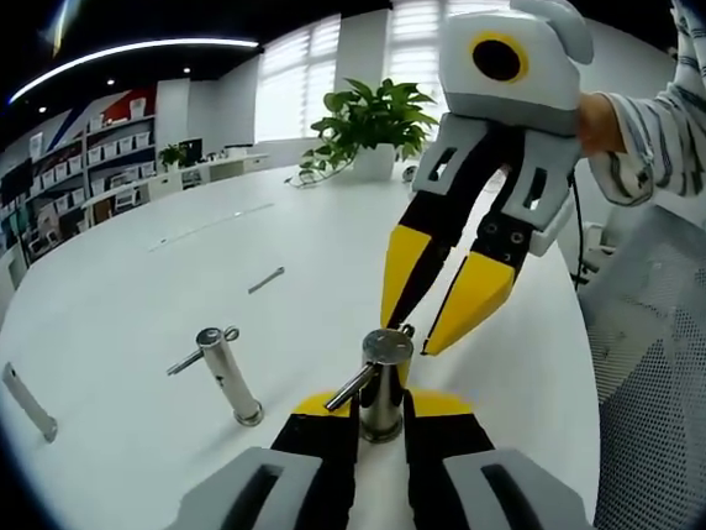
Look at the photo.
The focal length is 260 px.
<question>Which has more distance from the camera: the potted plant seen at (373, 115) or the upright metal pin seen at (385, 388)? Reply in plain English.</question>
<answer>Of the upright metal pin seen at (385, 388) and the potted plant seen at (373, 115), the more distant from the viewpoint is the potted plant.</answer>
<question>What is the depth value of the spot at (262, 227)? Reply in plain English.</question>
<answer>From where the picture was taken, the spot at (262, 227) is about 40.8 centimetres away.</answer>
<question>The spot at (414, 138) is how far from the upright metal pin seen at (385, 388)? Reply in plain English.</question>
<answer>In the real scene, the upright metal pin seen at (385, 388) and the spot at (414, 138) are separated by 85.2 centimetres, point to point.</answer>
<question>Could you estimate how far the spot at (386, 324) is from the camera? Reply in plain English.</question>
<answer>The spot at (386, 324) has a depth from the camera of 11.1 centimetres.</answer>
